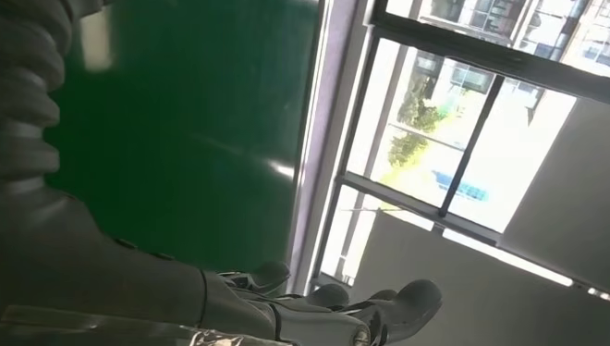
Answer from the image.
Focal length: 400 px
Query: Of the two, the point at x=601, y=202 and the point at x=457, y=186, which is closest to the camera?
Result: the point at x=601, y=202
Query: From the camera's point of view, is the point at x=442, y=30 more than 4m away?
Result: no
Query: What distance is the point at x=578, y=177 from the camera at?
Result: about 2.39m
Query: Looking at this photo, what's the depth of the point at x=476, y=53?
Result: about 2.60m
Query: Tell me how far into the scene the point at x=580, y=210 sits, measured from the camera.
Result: about 2.42m
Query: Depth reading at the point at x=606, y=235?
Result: about 2.38m
